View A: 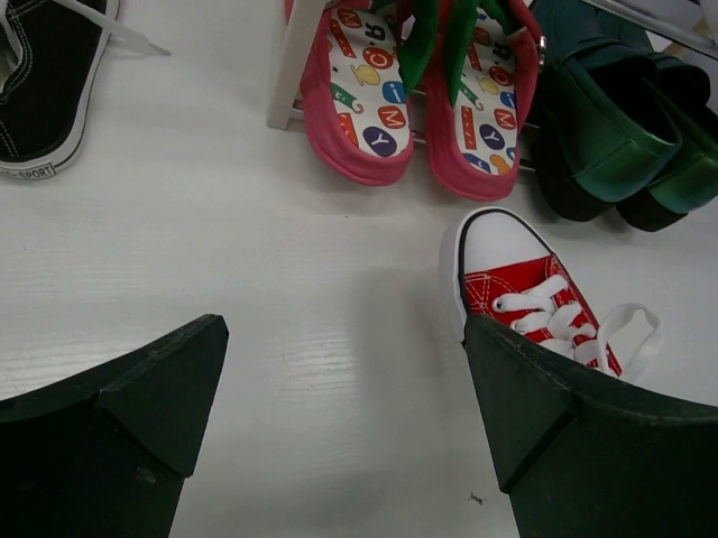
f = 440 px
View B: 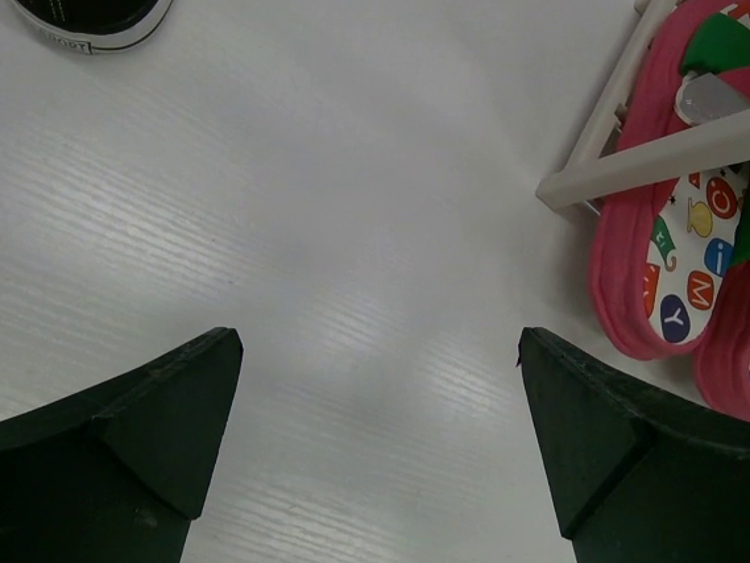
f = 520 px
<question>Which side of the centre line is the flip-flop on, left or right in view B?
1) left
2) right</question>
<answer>2</answer>
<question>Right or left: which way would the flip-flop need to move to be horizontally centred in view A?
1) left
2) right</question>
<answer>1</answer>
